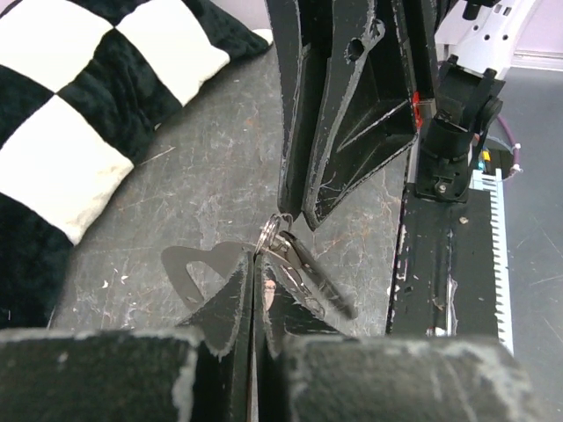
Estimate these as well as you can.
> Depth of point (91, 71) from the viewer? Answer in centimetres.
Close to 50.7 cm.
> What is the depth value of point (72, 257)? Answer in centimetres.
Close to 50.2 cm.
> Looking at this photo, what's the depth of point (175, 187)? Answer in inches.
22.5 in or so.
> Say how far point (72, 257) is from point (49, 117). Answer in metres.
About 0.186 m, straight-line.
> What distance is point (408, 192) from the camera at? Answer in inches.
Maybe 21.8 in.
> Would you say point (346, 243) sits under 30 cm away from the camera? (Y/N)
N
